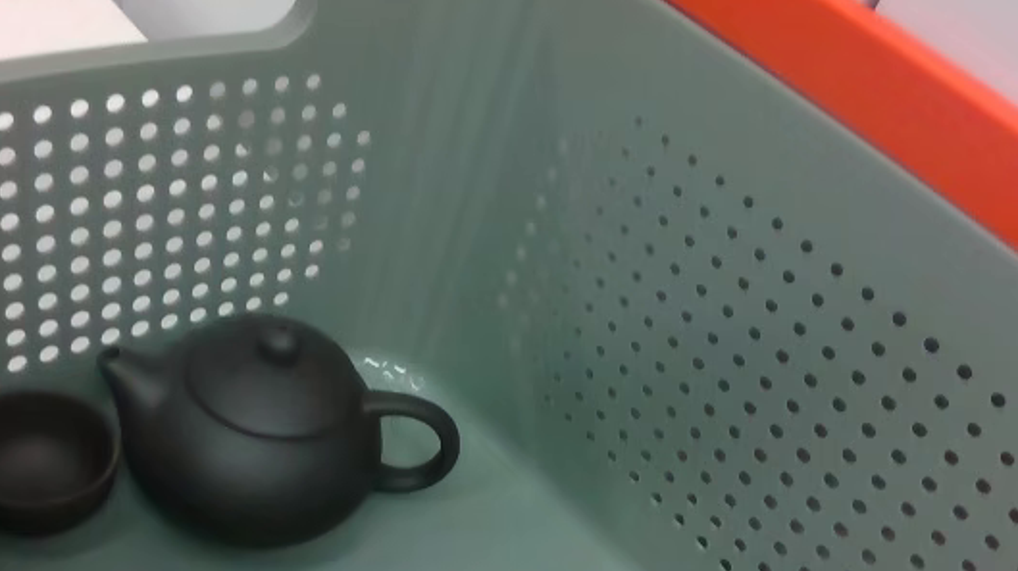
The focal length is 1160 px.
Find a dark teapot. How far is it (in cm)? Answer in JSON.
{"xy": [249, 425], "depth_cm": 33.6}
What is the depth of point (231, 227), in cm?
36.0
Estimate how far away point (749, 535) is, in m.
0.355
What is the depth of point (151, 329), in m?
0.369
